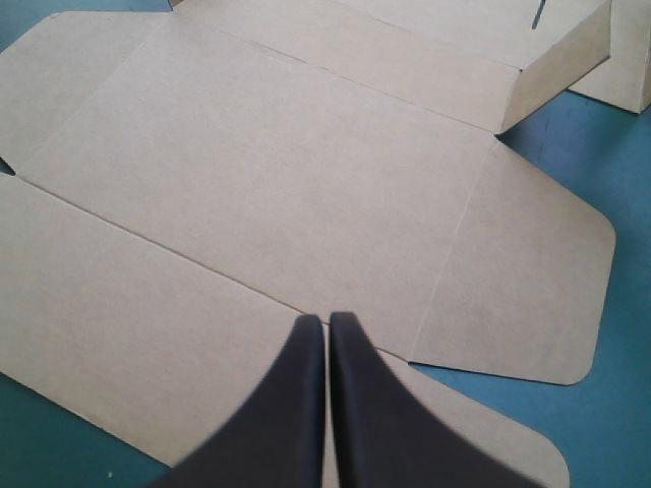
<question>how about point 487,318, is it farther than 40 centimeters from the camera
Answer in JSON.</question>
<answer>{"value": false}</answer>
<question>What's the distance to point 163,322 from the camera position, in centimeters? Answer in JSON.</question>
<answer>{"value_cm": 25.8}</answer>
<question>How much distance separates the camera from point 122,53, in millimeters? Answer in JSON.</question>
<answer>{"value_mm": 346}</answer>
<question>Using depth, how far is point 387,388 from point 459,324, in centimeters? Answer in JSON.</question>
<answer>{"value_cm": 20.4}</answer>
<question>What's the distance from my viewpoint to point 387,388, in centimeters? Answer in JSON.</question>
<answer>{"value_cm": 8.3}</answer>
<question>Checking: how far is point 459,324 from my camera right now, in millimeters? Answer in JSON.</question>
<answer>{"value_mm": 274}</answer>
